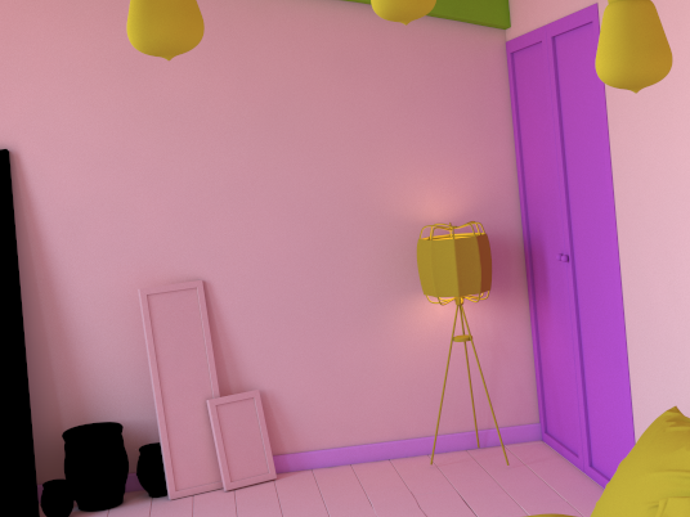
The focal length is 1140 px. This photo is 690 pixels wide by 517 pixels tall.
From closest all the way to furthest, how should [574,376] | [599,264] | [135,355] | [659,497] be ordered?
[659,497] → [599,264] → [574,376] → [135,355]

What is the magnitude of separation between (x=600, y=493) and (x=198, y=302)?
8.62 ft

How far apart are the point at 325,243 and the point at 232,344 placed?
0.86 m

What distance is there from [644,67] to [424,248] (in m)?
5.43

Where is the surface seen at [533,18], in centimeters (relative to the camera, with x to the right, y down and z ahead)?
(110, -140, 665)

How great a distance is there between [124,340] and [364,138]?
1.97 metres

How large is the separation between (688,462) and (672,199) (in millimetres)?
1296

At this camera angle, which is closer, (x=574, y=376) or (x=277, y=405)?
(x=574, y=376)

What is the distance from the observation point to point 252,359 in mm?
7207

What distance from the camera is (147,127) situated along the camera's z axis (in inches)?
276

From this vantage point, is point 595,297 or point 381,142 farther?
point 381,142

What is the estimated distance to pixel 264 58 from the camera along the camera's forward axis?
7076mm

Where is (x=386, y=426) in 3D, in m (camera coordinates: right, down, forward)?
(0.27, 1.07, 7.35)

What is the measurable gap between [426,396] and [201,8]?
2.84 metres

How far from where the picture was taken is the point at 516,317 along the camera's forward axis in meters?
7.40

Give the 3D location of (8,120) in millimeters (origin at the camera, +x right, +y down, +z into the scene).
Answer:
(-2062, -847, 6907)

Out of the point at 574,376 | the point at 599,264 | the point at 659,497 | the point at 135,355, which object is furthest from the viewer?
the point at 135,355

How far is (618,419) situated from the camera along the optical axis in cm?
605

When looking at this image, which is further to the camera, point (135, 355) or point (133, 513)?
point (135, 355)

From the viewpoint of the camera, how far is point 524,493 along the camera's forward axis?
6.39m

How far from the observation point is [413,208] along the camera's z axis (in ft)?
23.8

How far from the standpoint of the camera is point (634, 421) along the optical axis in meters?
5.78

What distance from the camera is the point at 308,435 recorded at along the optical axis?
7285 mm
